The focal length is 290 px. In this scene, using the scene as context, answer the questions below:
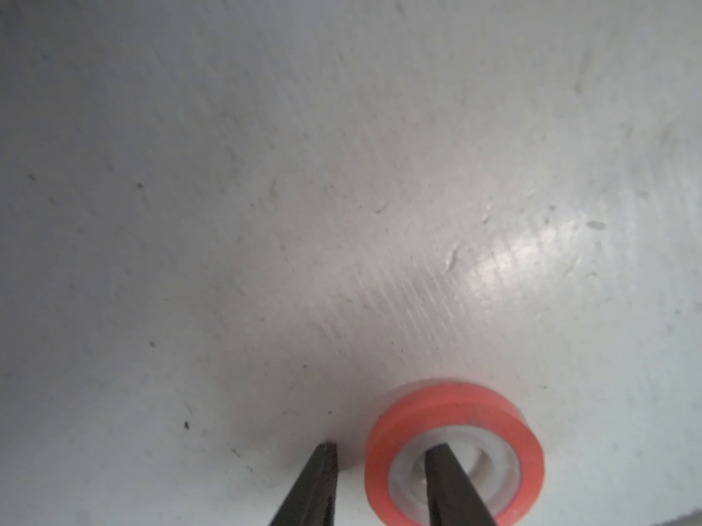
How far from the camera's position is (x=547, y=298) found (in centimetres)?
7.4

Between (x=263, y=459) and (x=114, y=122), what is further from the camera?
(x=263, y=459)

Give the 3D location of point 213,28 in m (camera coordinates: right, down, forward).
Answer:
(-0.028, -0.045, 0.065)

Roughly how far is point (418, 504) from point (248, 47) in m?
0.118

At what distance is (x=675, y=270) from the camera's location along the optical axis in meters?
0.070

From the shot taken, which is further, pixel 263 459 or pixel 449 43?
pixel 263 459

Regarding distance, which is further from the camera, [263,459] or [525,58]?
[263,459]

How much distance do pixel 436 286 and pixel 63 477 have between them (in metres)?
0.135

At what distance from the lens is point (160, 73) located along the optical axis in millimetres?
68

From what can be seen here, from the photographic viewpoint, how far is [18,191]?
0.076 m

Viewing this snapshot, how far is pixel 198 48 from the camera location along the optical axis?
0.218ft

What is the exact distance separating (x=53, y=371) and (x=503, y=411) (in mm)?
128

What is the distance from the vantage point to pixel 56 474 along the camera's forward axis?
0.326 feet

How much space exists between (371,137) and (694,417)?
0.121 metres

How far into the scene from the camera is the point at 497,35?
0.202 feet

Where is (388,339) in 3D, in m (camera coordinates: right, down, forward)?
(0.011, 0.020, 0.080)

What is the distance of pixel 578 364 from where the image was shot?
0.078m
